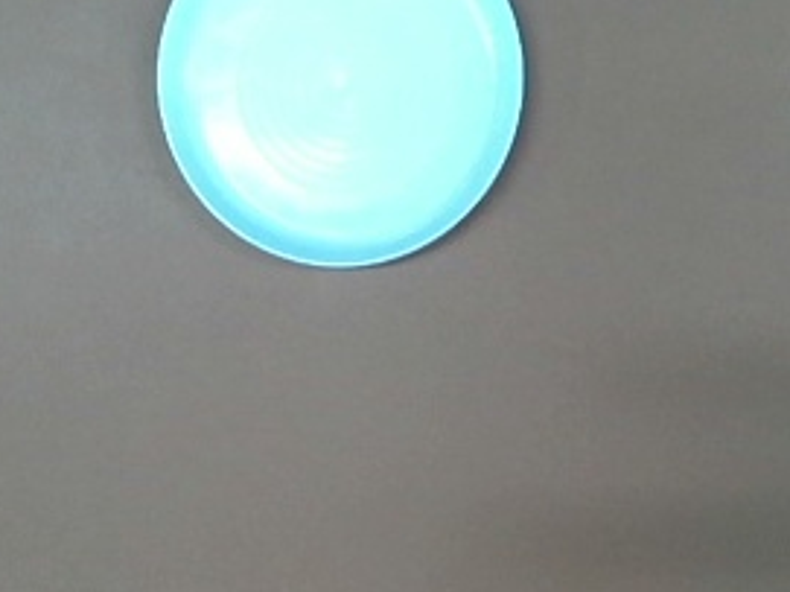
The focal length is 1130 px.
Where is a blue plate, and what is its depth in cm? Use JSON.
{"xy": [336, 45], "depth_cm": 57.5}
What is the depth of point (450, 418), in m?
0.611
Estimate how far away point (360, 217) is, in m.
0.591
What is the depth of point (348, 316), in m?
0.605
